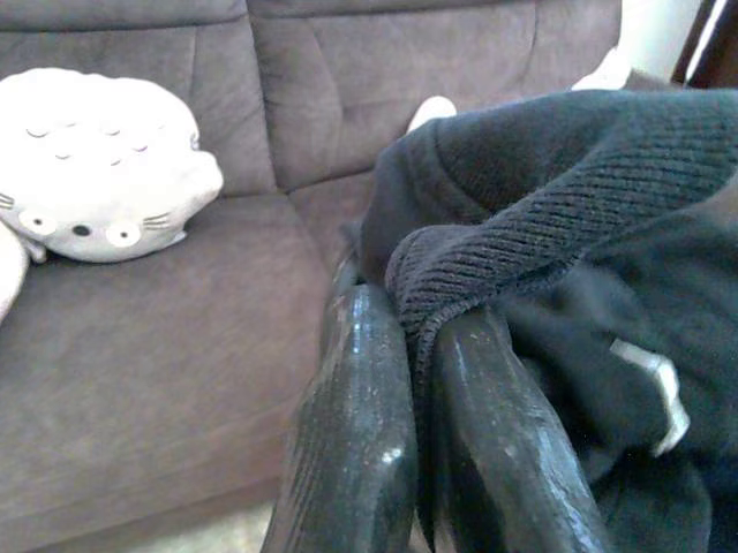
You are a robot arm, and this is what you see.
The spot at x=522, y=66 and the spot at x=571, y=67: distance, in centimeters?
12.1cm
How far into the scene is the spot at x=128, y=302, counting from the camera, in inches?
23.3in
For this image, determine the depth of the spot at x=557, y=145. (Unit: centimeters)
7.8cm
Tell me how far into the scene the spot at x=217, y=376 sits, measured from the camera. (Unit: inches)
21.8in
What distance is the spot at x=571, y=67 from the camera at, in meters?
1.005m
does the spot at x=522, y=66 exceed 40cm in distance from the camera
yep
